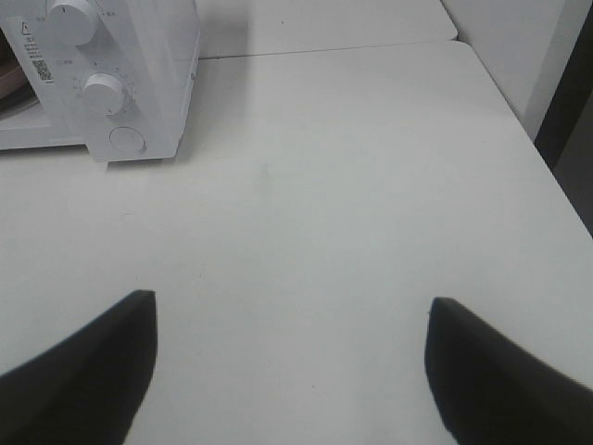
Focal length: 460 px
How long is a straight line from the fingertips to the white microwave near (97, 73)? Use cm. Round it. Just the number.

41

